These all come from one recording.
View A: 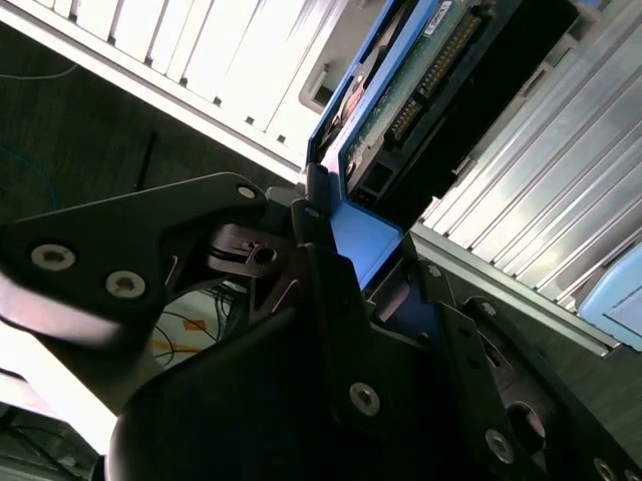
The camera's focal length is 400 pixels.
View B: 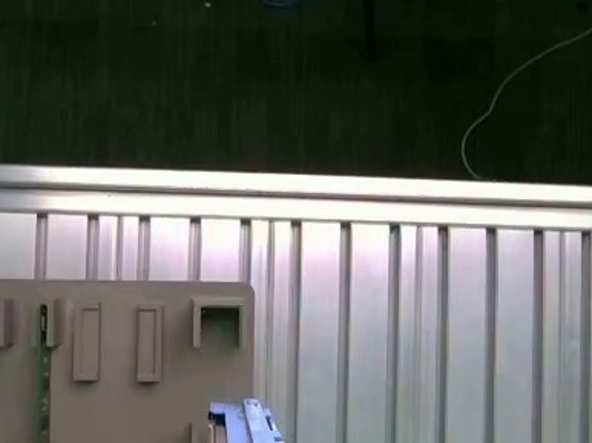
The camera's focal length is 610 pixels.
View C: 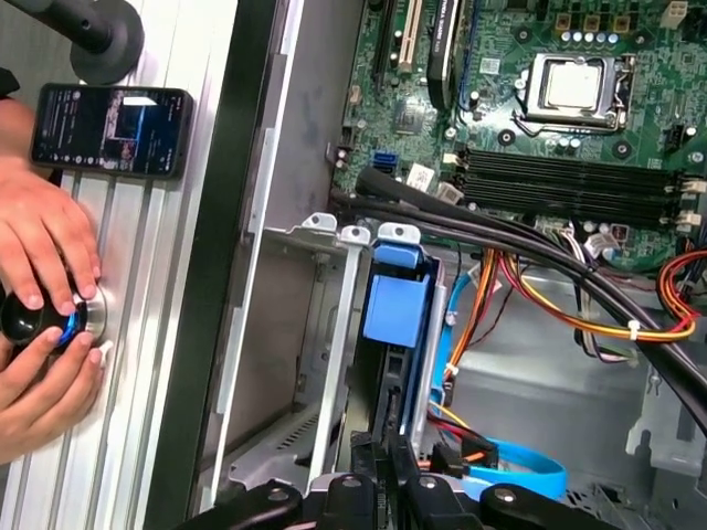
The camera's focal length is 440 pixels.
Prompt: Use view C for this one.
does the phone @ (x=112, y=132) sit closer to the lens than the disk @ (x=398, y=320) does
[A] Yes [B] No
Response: B

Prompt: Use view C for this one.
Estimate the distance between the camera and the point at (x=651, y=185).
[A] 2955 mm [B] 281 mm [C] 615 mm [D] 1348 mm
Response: B

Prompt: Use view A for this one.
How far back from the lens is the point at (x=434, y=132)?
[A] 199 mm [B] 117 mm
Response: B

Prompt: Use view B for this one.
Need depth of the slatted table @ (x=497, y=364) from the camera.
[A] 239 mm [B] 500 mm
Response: B

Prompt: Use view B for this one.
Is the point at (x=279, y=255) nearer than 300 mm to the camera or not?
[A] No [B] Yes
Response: A

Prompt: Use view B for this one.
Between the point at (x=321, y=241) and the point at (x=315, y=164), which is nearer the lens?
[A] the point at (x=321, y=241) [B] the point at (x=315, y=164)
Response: A

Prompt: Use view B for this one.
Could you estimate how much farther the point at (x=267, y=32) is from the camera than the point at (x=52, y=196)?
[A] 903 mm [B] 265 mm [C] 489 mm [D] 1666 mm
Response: A

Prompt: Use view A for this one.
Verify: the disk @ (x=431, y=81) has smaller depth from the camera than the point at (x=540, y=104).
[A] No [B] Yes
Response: B

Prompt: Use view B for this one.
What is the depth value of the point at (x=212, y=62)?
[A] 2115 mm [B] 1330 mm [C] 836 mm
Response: B

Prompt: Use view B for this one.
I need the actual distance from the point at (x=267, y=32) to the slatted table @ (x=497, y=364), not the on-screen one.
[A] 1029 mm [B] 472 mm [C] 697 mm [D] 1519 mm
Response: A

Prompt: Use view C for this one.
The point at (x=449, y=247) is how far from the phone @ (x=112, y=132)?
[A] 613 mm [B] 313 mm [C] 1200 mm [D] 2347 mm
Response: B

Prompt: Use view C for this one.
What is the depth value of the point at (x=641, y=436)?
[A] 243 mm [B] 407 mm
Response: A

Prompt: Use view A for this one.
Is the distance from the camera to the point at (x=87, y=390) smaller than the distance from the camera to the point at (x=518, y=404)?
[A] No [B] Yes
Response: B

